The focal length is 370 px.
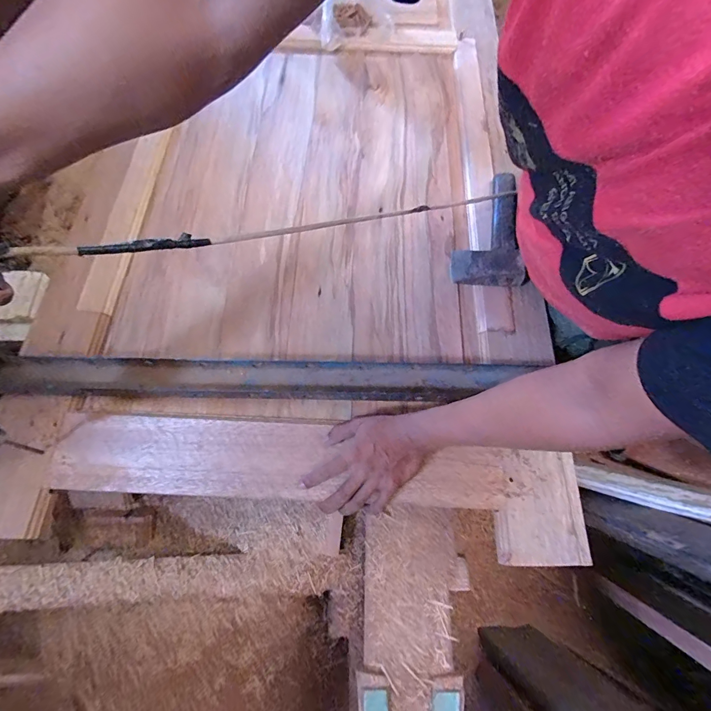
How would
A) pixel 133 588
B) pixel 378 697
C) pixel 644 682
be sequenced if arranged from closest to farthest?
pixel 378 697, pixel 133 588, pixel 644 682

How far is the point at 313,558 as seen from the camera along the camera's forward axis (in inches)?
23.98

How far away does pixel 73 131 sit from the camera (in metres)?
0.254

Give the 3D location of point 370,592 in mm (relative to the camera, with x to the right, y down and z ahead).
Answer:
(22, 357, 557)

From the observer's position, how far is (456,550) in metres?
0.587

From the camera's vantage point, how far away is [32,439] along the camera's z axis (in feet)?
1.716

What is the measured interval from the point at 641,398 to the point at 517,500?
0.961 ft

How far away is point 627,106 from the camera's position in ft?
0.617

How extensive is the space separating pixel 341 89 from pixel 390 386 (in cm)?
71.1

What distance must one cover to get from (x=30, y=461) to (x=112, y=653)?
415 mm

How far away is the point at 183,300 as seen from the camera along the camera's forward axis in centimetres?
61.8

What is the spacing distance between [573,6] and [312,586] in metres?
0.703

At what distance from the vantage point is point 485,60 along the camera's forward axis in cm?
92.3

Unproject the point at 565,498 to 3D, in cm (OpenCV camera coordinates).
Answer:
(28.7, 19.6, 50.7)

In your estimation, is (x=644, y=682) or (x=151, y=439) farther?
(x=644, y=682)

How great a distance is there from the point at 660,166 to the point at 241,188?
0.698m

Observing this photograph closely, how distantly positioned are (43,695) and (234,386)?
90.7 cm

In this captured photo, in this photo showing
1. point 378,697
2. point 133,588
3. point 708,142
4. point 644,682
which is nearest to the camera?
point 708,142

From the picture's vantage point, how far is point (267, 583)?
0.588 meters

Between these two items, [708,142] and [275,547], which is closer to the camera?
[708,142]

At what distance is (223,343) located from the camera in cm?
59.7

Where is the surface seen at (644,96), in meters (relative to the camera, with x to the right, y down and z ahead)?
(0.139, -0.125, 0.178)
